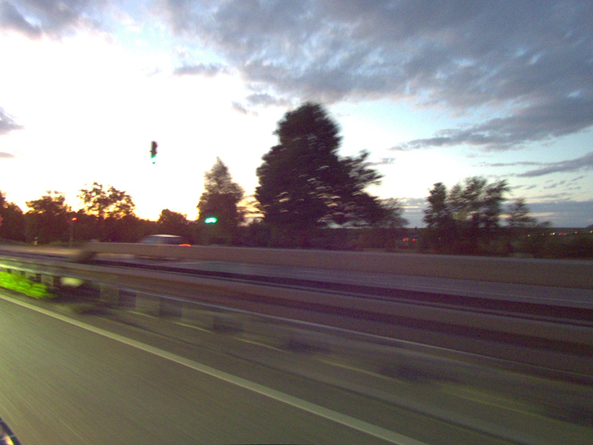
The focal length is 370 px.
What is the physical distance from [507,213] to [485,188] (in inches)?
223

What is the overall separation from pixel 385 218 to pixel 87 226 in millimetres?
58033

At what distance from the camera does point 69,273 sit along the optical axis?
23.8ft

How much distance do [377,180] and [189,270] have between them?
1766 cm

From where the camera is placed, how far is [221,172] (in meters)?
30.2

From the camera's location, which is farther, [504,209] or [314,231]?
[504,209]

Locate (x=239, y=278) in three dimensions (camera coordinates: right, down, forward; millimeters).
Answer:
(-1900, 1798, 12134)

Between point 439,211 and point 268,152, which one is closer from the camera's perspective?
point 268,152

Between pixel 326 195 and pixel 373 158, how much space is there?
515 cm

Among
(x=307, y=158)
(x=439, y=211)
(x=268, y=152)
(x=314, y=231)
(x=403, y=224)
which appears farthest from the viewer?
(x=403, y=224)

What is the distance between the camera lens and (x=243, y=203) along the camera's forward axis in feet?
92.4

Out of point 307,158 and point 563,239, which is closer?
point 307,158

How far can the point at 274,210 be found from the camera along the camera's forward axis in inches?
956

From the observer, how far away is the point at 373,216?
2632 centimetres

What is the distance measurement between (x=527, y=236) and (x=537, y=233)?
2.14 metres

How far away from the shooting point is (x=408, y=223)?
76.2m

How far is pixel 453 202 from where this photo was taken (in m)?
71.4

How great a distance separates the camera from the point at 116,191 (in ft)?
220

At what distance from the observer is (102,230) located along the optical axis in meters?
62.1

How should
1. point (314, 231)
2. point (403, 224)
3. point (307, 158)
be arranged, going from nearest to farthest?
point (314, 231), point (307, 158), point (403, 224)

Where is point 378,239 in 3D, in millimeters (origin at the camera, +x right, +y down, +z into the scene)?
(16673, 3310, 77323)

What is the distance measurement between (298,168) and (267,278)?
46.9 feet

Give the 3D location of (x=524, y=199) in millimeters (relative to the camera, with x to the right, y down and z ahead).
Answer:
(39587, -3908, 67518)
